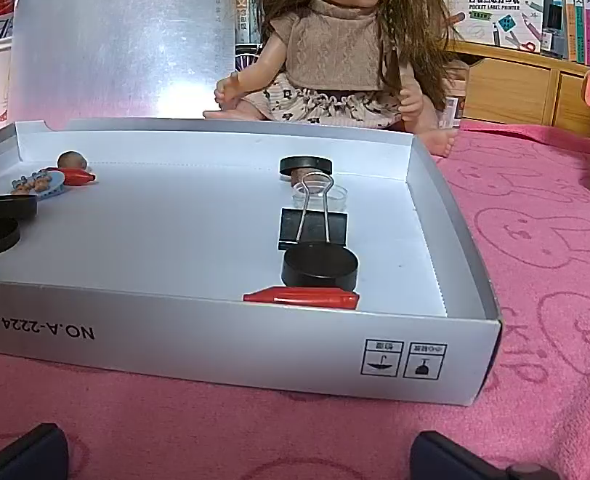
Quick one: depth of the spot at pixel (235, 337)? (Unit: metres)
0.171 metres from the camera.

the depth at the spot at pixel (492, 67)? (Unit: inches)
About 21.3 inches from the camera.

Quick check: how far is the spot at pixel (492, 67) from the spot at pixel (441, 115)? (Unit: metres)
~0.104 metres

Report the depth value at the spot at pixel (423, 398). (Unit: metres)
I'd say 0.177 metres.

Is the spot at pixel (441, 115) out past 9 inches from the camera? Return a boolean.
true

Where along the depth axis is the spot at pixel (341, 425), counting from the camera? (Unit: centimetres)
Roughly 17.0 centimetres.

